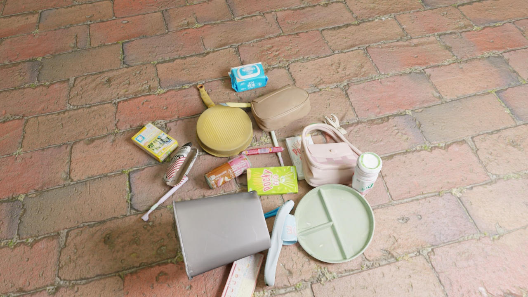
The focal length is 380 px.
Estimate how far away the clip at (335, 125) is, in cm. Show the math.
Edge pixels: (324, 116), (347, 132)
True size across the line of sight ≈ 9.5 cm
Size in the image = √((347 − 324)² + (132 − 116)²) = 28 px
Distance from the camera = focal length × true size / size in the image = 380 × 9.5 / 28 = 128.9 cm
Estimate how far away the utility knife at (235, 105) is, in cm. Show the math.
Edge pixels: (219, 104), (250, 105)
True size across the line of sight ≈ 10.8 cm
Size in the image = √((250 − 219)² + (105 − 104)²) = 31 px
Distance from the camera = focal length × true size / size in the image = 380 × 10.8 / 31 = 132.4 cm
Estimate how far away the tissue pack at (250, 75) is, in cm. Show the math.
Edge pixels: (231, 84), (267, 76)
True size across the line of sight ≈ 13.9 cm
Size in the image = √((267 − 231)² + (84 − 76)²) = 37 px
Distance from the camera = focal length × true size / size in the image = 380 × 13.9 / 37 = 142.8 cm
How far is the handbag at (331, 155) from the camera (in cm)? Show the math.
Edge pixels: (316, 123), (316, 186)
True size across the line of sight ≈ 20.3 cm
Size in the image = 186 − 123 = 63 px
Distance from the camera = focal length × true size / size in the image = 380 × 20.3 / 63 = 122.4 cm
